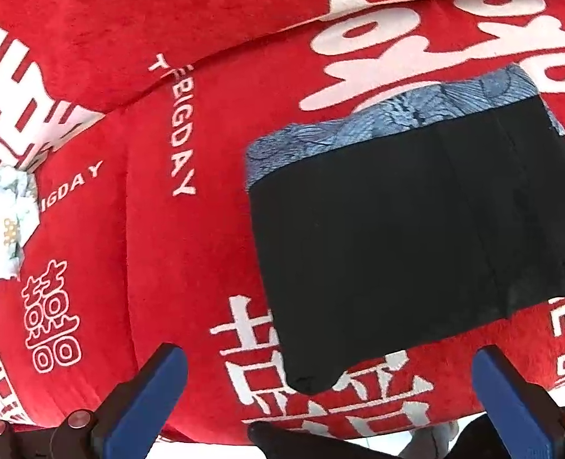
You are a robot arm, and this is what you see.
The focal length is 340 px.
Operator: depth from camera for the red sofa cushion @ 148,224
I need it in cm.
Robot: Around 46.0 cm.
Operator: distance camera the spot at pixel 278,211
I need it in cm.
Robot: Roughly 29.0 cm.
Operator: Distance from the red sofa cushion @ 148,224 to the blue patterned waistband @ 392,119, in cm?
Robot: It comes to 34.9 cm.
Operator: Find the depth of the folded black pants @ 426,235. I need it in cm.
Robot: Looks like 24.8 cm.
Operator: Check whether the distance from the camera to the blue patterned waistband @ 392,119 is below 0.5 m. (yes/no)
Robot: yes
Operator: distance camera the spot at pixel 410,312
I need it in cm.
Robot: That's 24.3 cm.
